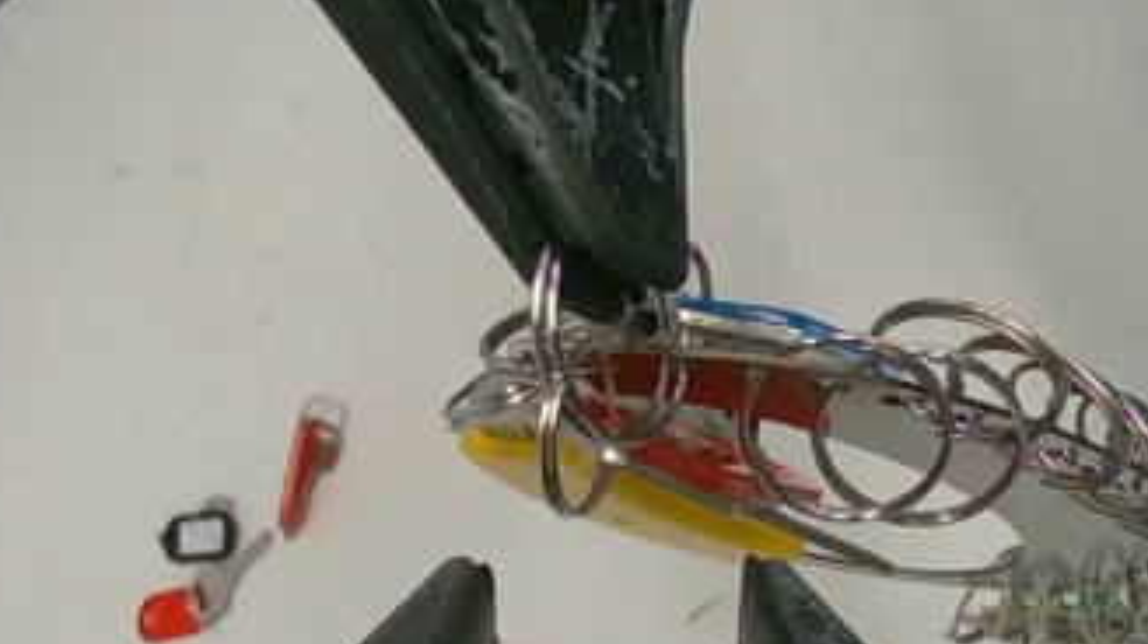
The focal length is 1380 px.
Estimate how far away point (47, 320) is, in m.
0.714
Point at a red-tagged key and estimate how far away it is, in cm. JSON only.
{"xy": [320, 428], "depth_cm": 57.6}
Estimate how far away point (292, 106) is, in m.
0.632
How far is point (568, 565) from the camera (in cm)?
49.5
